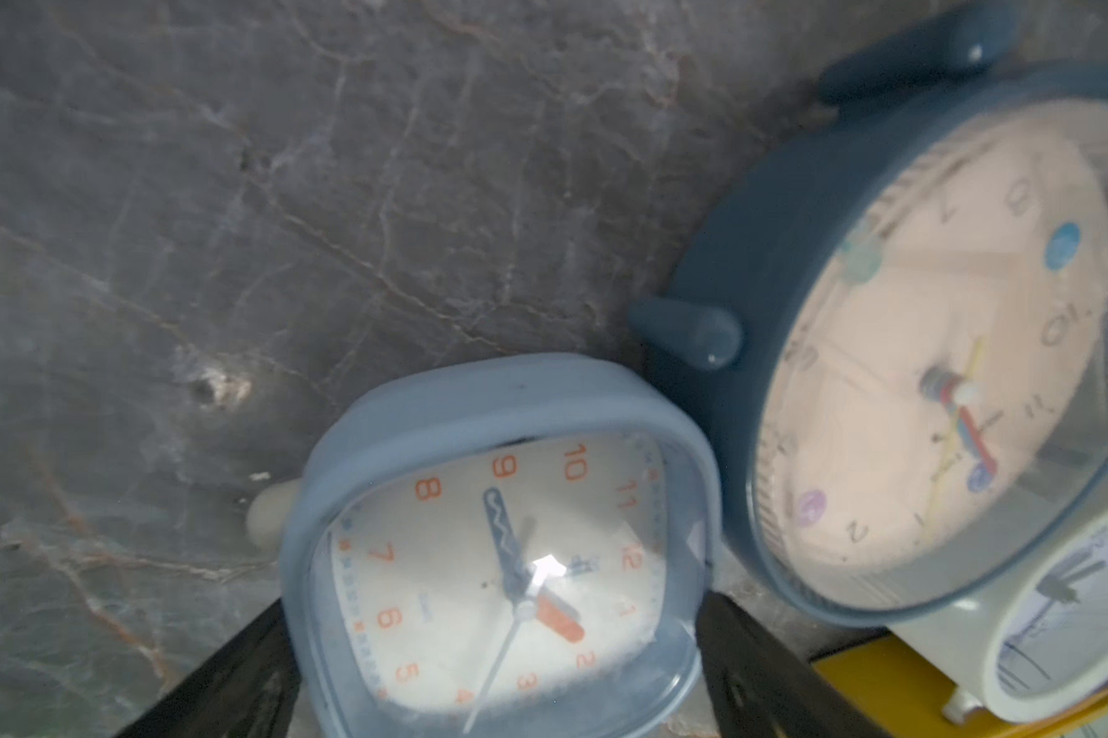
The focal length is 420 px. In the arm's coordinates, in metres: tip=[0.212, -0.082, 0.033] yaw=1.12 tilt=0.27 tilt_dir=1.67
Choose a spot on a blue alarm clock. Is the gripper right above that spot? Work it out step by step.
Blue alarm clock: pixel (872, 328)
Going straight down, the gripper lands at: (504, 607)
Error right in the image ≈ 0.077 m
Error up in the image ≈ 0.058 m
Image right, in the arm's axes = (cos(yaw), sin(yaw)) = (cos(1.12), sin(1.12)) = (0.436, 0.900)
Image up, in the arm's axes = (-sin(yaw), cos(yaw)) = (-0.900, 0.436)
Move = error right × image right + error up × image up = 0.077 × (0.436, 0.900) + 0.058 × (-0.900, 0.436) = (-0.019, 0.095) m
Target = tip + move = (0.212, -0.082) + (-0.019, 0.095) = (0.193, 0.013) m
Distance to move = √((-0.019)² + 0.095²) = 0.097 m
Lined up (within 0.02 m)? 0.097 ≥ 0.02, so no
